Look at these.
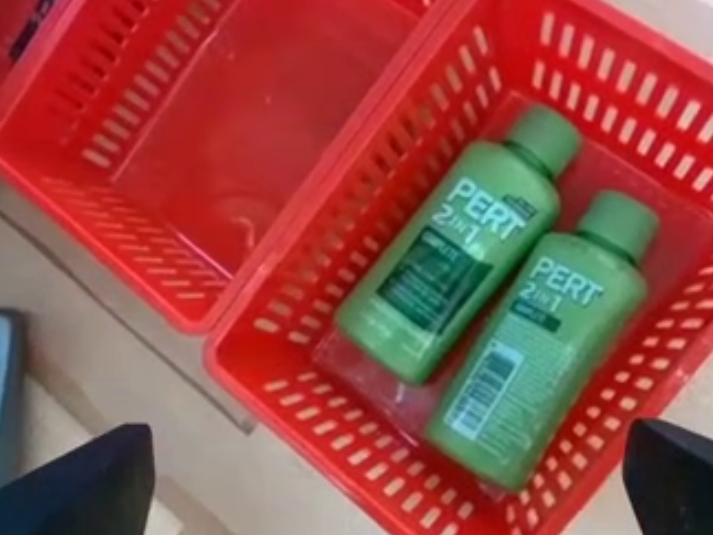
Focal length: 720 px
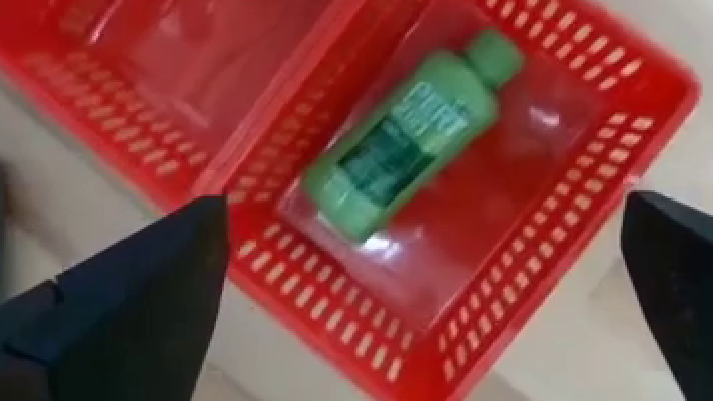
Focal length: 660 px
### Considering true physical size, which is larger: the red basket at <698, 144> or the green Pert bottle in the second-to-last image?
the red basket

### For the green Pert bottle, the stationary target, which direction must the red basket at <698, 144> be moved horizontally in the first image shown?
left

